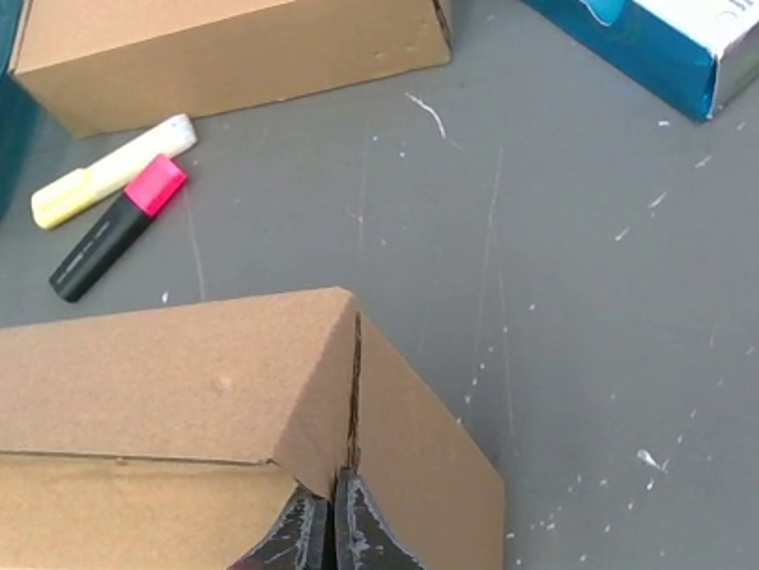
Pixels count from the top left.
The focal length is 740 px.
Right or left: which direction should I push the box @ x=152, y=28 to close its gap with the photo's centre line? Right
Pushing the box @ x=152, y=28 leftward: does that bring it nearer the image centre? No
